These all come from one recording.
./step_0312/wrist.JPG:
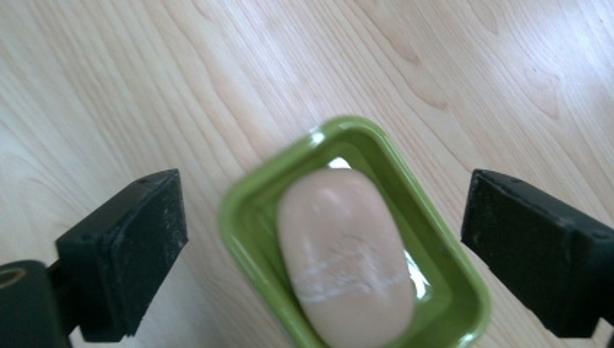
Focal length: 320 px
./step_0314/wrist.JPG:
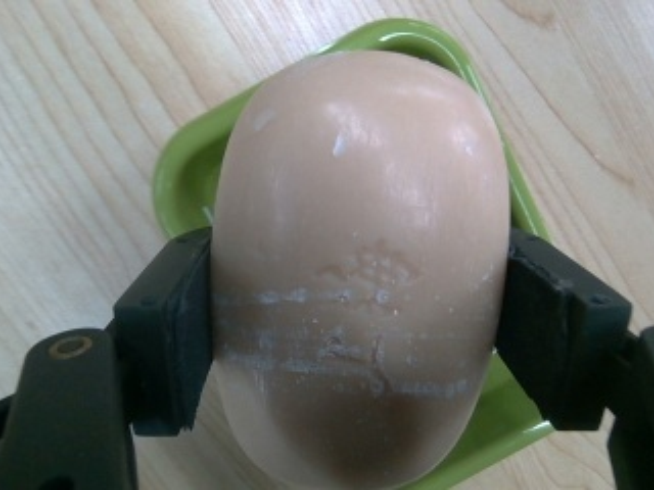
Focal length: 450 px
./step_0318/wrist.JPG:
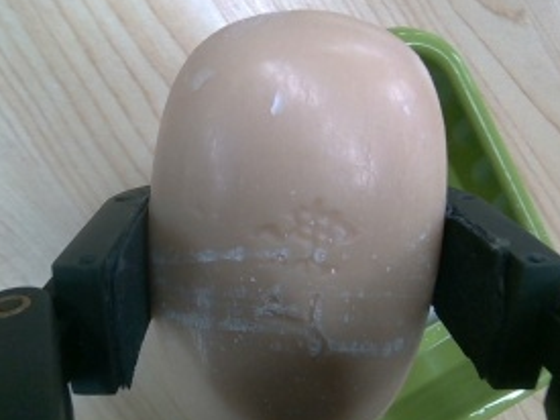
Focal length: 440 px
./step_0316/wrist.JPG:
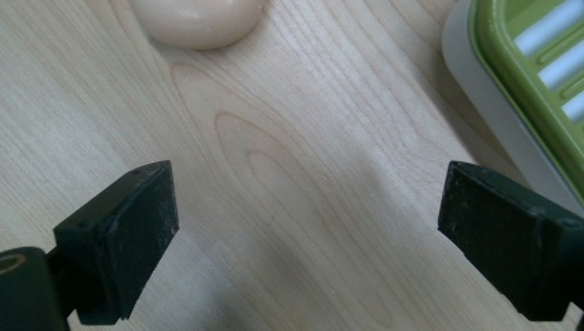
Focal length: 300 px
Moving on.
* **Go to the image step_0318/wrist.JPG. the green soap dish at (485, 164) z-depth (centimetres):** 14
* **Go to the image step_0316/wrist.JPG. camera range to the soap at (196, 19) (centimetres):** 11
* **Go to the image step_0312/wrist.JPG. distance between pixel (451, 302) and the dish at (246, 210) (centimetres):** 12
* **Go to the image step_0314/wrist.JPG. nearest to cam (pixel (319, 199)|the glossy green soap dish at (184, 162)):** pixel (319, 199)
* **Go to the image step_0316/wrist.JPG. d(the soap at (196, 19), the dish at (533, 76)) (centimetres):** 12
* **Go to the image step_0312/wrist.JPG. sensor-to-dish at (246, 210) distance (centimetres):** 16
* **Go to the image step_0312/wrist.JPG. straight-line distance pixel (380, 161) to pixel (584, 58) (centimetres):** 16
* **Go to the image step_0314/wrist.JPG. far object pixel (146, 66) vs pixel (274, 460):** pixel (146, 66)
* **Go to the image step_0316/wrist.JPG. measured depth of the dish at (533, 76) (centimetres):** 10
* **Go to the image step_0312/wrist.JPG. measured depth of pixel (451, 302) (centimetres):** 17
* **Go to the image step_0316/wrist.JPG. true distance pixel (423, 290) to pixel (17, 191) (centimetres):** 19
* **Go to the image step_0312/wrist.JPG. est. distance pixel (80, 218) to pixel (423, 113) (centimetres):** 20
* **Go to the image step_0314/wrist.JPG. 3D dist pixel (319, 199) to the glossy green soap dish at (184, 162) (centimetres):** 6
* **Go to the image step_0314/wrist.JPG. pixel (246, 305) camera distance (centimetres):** 8
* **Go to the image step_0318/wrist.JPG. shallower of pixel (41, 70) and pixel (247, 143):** pixel (247, 143)
